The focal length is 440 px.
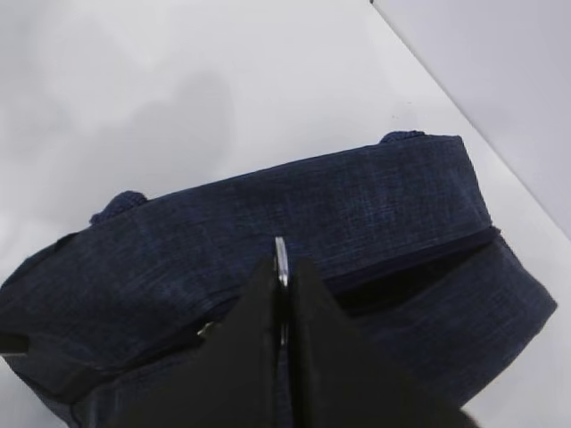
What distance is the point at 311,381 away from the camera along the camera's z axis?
0.067 m

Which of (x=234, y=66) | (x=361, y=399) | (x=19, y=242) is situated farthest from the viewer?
(x=234, y=66)

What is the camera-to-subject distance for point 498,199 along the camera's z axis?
0.407 metres

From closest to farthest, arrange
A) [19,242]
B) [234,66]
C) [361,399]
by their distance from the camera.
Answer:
[361,399] → [19,242] → [234,66]

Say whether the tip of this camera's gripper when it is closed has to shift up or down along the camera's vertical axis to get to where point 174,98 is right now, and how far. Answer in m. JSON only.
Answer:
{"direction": "up", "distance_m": 0.110}

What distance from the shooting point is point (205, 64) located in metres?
0.391

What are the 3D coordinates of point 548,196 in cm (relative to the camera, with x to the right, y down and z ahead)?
(23.9, -0.1, 40.6)

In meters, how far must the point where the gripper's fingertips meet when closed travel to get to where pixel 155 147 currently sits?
0.266

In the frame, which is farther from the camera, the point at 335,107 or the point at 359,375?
the point at 335,107

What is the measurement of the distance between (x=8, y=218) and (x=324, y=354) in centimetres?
31.9

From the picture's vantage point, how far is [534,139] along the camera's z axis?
386mm

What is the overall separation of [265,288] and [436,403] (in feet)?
0.151

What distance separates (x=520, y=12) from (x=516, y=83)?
0.058m

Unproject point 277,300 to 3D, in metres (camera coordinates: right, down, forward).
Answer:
(-0.002, 0.023, 0.099)

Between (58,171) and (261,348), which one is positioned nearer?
(261,348)

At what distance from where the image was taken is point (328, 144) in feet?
1.286

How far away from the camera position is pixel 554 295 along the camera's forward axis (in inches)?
15.26

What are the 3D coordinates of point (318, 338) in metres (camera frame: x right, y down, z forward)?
(0.005, 0.025, 0.079)

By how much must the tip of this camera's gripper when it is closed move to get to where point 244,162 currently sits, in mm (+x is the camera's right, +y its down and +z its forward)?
(-35, -55, 247)

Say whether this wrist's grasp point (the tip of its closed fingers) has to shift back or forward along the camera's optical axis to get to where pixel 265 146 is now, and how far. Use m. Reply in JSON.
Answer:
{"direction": "forward", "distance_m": 0.256}

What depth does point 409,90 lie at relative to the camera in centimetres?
42.7

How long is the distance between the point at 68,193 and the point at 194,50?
164mm

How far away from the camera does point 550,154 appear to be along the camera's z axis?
0.382m

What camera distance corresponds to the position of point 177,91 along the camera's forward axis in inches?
14.81

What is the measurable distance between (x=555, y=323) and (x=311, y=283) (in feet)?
1.210

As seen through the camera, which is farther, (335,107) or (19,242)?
(335,107)

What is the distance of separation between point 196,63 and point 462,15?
23.2cm
